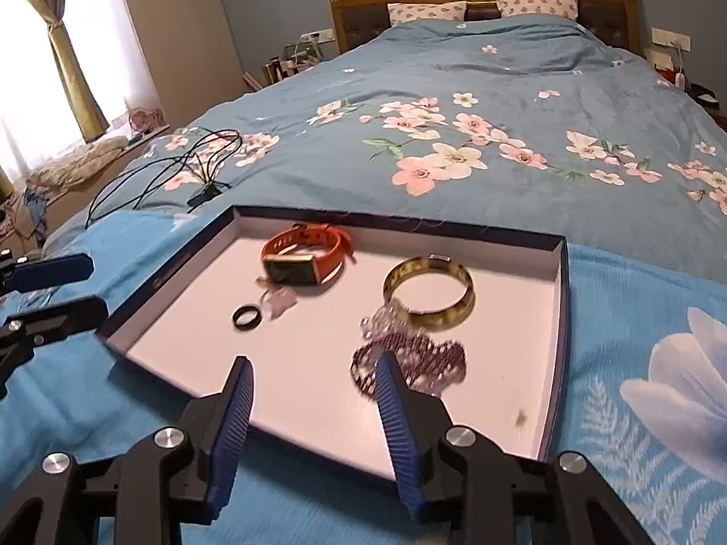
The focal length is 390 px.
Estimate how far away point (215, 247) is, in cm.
35.9
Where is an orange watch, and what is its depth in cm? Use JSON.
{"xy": [284, 265], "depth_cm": 28.8}
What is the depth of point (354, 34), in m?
2.02
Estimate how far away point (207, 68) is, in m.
2.47
